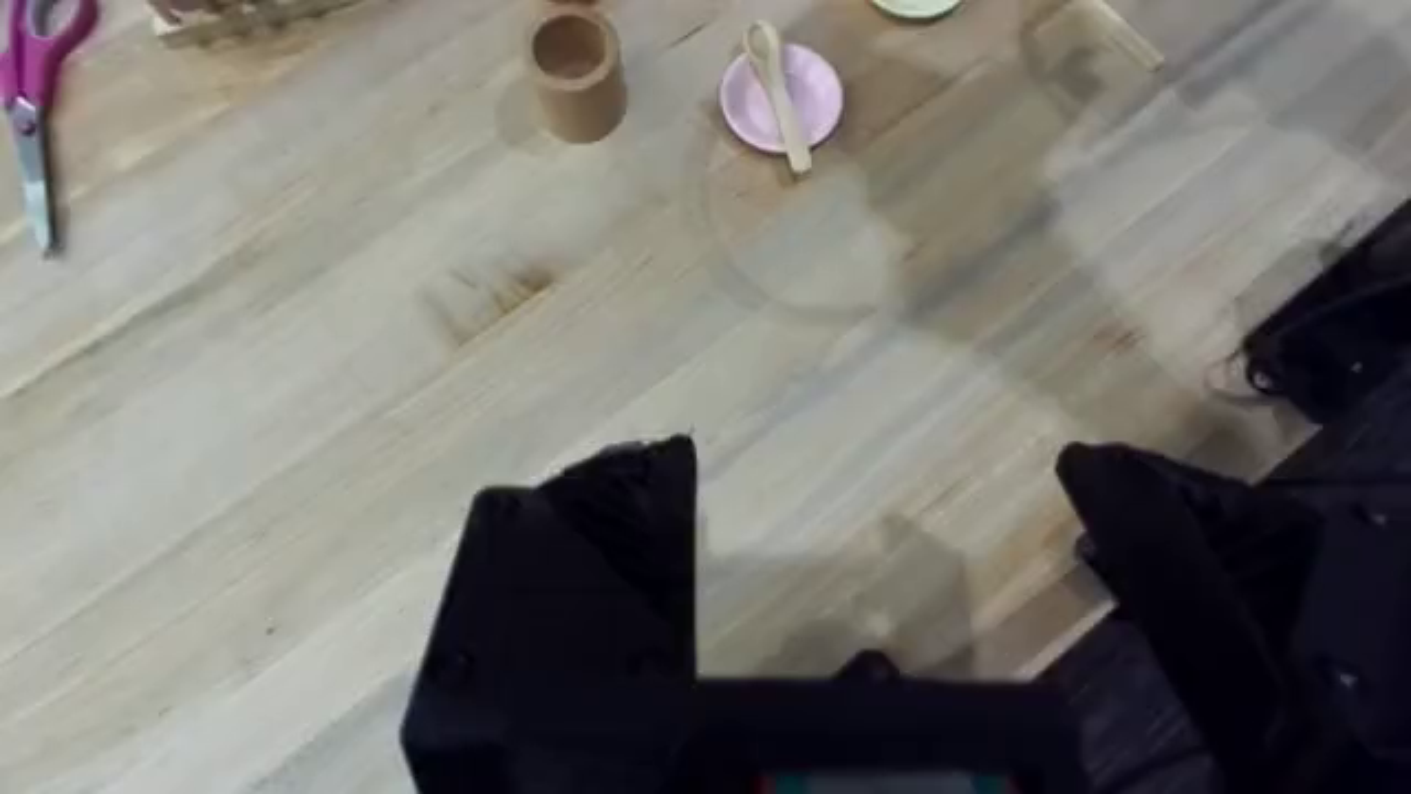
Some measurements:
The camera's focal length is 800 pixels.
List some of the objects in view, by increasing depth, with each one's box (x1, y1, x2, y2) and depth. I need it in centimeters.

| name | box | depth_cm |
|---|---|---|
| wooden cup | [527, 2, 626, 143] | 51.5 |
| wooden spoon | [743, 22, 811, 176] | 52.6 |
| pink plate | [719, 44, 844, 154] | 52.8 |

